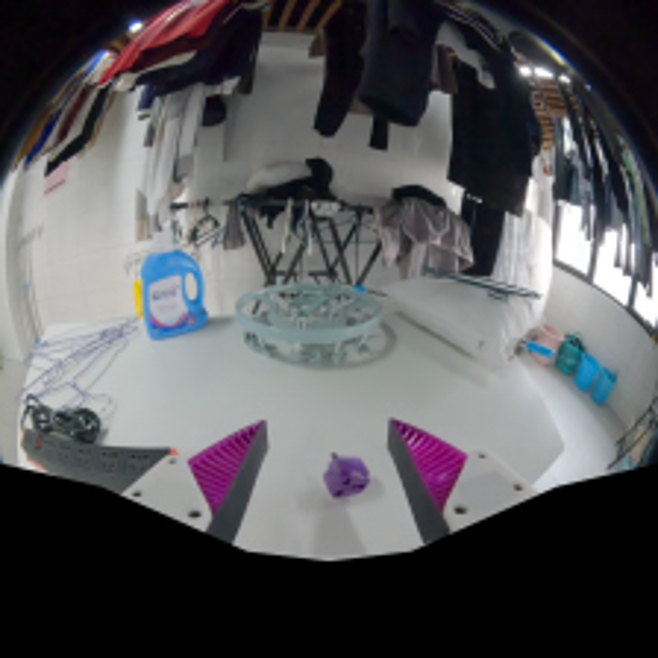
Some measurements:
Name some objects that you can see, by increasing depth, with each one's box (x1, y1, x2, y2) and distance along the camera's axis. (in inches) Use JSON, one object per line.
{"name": "blue detergent bottle", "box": [141, 232, 209, 341], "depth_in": 18.5}
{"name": "black hanging garment", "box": [461, 194, 505, 276], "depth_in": 47.8}
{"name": "black folding rack", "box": [170, 194, 382, 288], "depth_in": 49.2}

